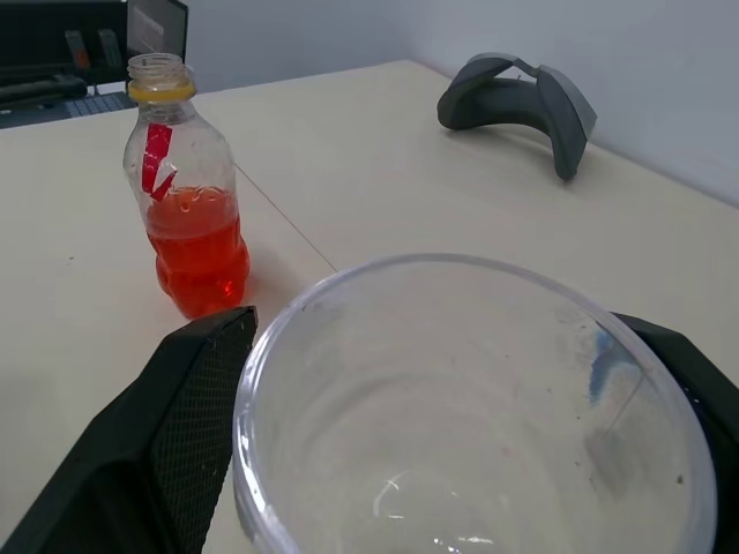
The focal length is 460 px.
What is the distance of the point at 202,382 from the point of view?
0.070 m

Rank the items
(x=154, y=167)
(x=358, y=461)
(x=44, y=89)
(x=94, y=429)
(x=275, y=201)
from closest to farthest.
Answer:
(x=94, y=429) < (x=358, y=461) < (x=154, y=167) < (x=275, y=201) < (x=44, y=89)

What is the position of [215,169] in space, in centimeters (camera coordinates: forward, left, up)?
(24.7, 8.2, 6.0)

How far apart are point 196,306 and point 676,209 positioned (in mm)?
457

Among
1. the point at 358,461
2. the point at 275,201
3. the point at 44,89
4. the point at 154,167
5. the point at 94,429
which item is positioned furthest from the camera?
the point at 44,89

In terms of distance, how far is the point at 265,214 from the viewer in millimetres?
400

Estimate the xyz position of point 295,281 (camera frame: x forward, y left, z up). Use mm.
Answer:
(336, 51, -1)

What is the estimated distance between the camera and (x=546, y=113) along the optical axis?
43.9 cm

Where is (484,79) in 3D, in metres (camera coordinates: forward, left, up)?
(0.482, -0.127, 0.214)

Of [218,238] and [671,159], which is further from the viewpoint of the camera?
[671,159]

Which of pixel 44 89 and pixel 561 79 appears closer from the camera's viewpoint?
pixel 561 79

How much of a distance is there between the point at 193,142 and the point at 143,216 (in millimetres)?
51

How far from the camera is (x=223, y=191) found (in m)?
0.257

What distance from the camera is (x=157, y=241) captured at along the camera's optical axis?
25.7 cm

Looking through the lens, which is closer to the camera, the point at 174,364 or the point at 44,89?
the point at 174,364

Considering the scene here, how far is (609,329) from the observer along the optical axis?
0.260 ft

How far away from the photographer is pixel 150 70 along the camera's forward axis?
21.8 centimetres

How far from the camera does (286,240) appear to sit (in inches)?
14.68

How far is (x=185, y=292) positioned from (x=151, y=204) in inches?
2.49

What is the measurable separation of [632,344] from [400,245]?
30.5cm

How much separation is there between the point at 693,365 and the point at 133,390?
0.268 ft

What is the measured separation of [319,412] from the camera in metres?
0.110
